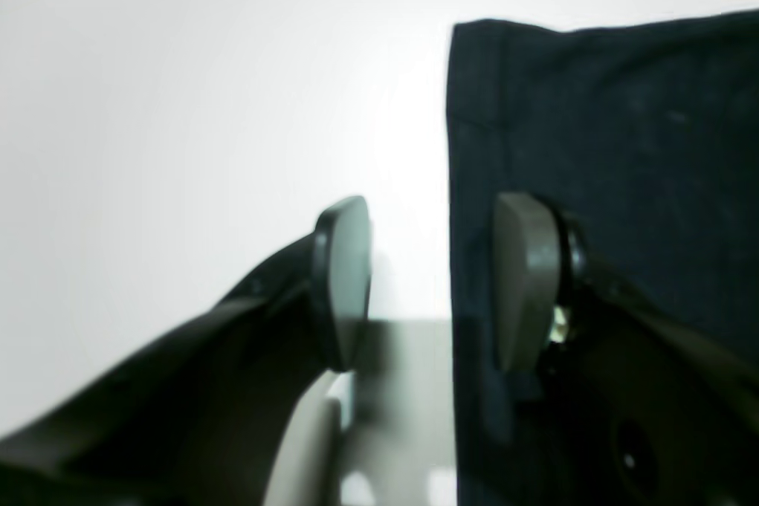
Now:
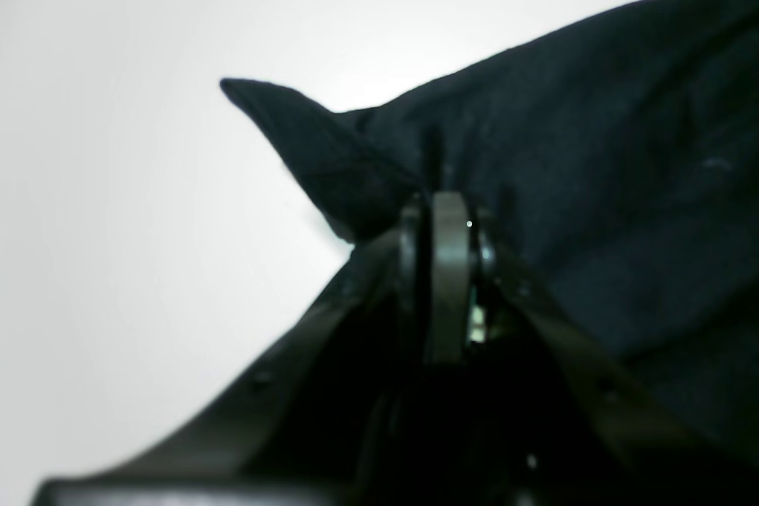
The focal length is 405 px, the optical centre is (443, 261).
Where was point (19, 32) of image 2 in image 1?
out of view
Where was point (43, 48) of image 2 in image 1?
out of view
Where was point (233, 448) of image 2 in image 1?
on the gripper
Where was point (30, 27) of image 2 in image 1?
out of view
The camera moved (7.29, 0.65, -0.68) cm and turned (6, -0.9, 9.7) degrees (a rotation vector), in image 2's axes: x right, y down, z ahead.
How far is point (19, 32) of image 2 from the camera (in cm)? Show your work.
Same point in image 1: out of view, so can't triangulate
Depth by eye ≈ 24.8 cm
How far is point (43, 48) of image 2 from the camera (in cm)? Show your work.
Same point in image 1: out of view, so can't triangulate
Depth by eye ≈ 24.4 cm
